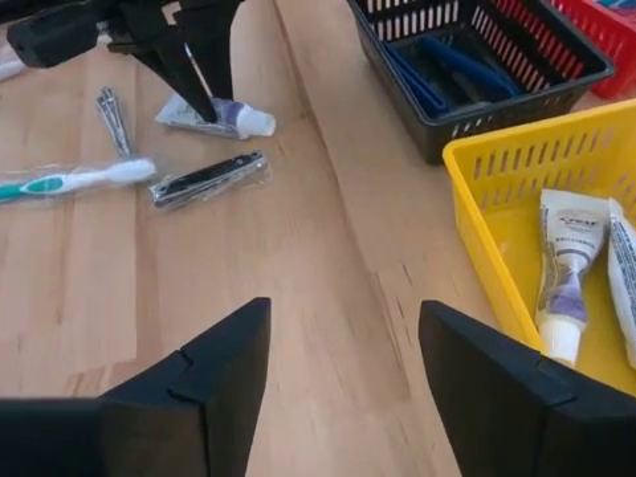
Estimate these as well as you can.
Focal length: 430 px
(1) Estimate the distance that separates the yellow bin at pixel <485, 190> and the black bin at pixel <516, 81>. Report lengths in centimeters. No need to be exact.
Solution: 12cm
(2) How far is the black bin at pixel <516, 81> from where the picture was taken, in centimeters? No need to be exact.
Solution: 30cm
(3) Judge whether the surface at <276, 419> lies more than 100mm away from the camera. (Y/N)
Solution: Y
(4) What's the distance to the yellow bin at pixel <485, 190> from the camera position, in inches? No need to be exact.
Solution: 9in
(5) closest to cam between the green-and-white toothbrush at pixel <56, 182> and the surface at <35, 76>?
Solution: the green-and-white toothbrush at pixel <56, 182>
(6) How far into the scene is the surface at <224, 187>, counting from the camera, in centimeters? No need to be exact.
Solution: 29cm
